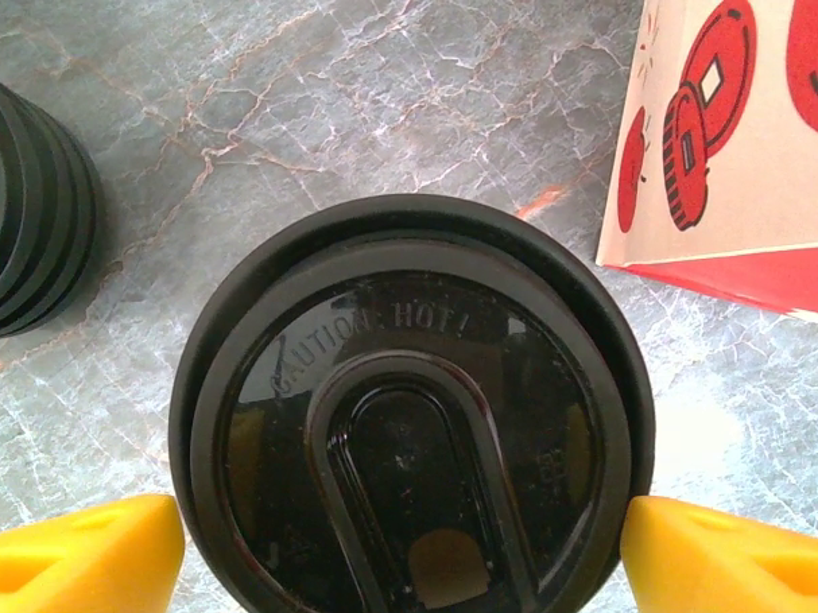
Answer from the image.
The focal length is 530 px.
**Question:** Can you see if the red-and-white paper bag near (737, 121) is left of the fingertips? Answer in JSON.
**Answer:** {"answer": false}

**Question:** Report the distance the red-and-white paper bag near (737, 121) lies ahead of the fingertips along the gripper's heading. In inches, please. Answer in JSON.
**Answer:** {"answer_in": 2.1}

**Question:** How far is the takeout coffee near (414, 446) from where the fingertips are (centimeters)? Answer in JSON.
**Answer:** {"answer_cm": 1.4}

